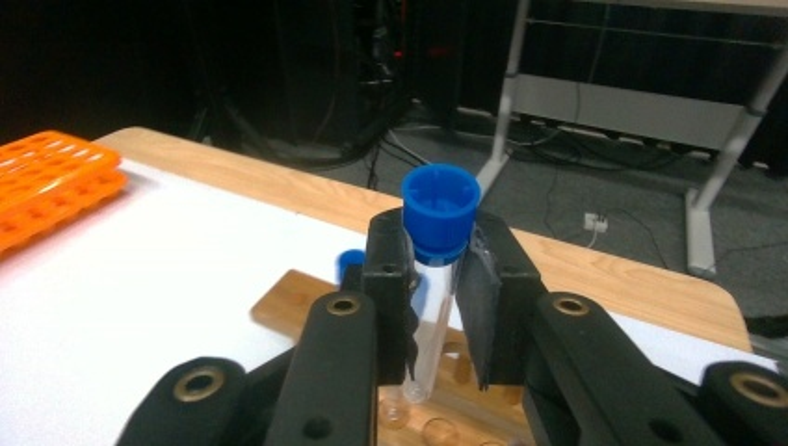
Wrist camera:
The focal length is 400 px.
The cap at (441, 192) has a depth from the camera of 9.2 centimetres.
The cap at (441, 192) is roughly 1.5 centimetres across.
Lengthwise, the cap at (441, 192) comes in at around 2.2 centimetres.
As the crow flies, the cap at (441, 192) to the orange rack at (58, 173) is 44.3 centimetres.
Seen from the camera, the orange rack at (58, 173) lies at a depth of 38.3 centimetres.
